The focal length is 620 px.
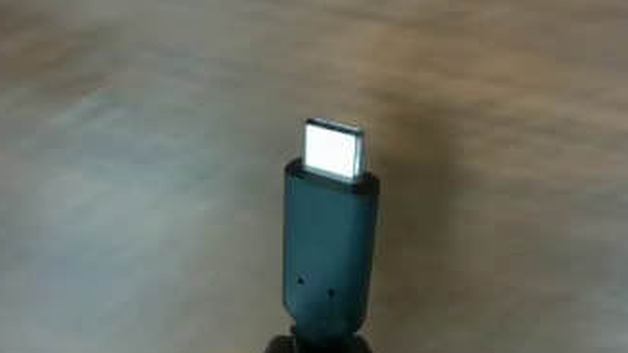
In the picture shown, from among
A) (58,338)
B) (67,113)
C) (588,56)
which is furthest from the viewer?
(58,338)

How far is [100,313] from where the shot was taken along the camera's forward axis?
0.387 feet

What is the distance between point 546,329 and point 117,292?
0.07 metres

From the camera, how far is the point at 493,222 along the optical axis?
91 millimetres

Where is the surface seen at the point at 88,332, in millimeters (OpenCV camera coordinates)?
(-43, 30, 121)

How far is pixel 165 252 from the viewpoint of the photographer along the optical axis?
108 millimetres

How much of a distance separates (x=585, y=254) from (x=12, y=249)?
0.322 ft

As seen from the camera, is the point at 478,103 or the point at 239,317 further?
the point at 239,317

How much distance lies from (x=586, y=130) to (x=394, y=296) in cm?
4.0

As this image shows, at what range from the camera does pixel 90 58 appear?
93 mm

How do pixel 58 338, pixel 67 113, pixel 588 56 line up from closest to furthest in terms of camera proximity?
pixel 588 56, pixel 67 113, pixel 58 338

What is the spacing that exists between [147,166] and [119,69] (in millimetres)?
16

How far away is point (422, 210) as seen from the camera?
3.65 inches

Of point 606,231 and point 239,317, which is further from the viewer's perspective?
point 239,317

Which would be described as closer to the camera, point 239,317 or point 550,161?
point 550,161

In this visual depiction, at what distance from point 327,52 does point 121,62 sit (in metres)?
0.03

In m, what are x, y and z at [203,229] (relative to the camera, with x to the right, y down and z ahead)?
(-0.018, 0.009, 0.103)

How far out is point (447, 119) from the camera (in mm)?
85

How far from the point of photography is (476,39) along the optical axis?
79 mm

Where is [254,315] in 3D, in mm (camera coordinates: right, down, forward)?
(-10, 24, 110)

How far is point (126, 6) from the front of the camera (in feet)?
0.29

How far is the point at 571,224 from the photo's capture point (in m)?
0.09
